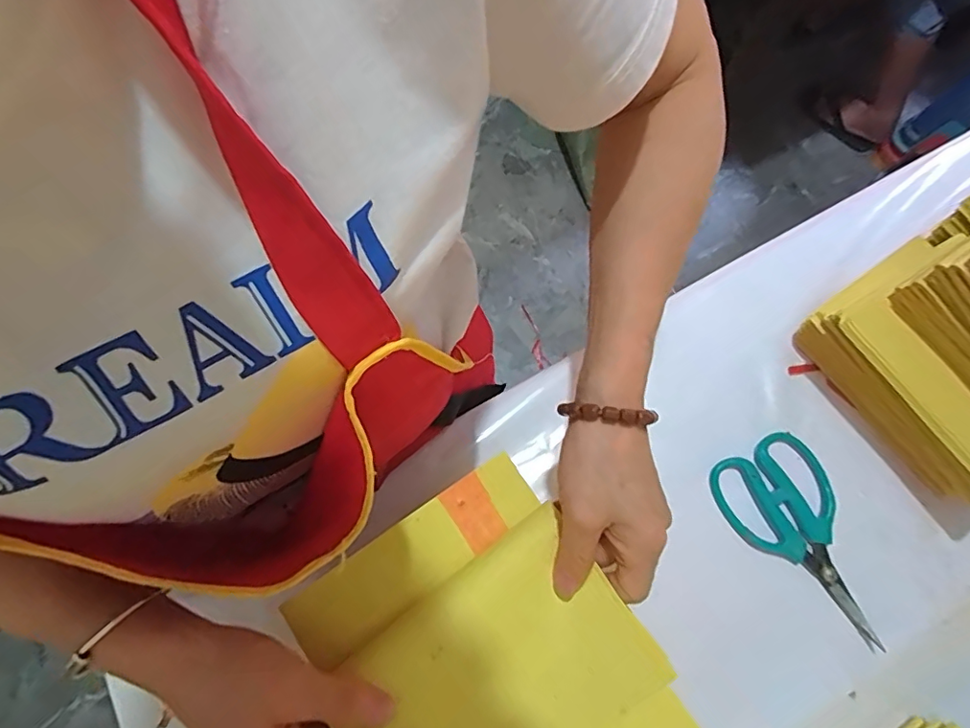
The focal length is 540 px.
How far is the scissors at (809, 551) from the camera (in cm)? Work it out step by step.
Opposite edges: (753, 454), (884, 652)
True size across the line of sight ≈ 17.4 cm
Size in the image = √((884 - 753)² + (652 - 454)²) = 237 px
Depth = focal length × true size / size in the image = 540 × 17.4 / 237 = 39.6 cm
